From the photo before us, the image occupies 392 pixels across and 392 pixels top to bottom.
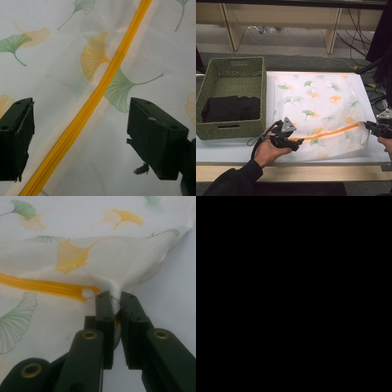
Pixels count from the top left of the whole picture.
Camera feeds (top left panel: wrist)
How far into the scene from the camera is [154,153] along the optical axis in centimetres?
8.0

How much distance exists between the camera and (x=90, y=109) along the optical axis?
0.177m

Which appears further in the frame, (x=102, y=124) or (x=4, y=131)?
(x=102, y=124)

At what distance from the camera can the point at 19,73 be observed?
0.614 ft

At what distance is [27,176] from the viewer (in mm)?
134

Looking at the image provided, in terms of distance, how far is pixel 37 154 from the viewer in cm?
14.5

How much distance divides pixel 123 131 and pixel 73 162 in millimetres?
55

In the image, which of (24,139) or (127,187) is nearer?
(24,139)

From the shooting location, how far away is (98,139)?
0.530 ft

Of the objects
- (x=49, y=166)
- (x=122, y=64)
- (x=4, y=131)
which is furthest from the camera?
(x=122, y=64)

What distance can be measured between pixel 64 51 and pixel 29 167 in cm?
13.9

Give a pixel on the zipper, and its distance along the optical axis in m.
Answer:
(90, 105), 0.180 m

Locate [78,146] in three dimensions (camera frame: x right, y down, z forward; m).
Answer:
(-0.017, 0.043, 0.155)

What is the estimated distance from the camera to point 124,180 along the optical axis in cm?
14.7

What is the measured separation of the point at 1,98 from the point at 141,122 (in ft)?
0.466

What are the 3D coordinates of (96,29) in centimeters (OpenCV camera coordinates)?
(-0.2, -9.4, 24.7)

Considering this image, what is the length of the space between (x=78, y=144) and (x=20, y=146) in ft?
0.295

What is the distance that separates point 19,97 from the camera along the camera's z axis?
17.1 cm
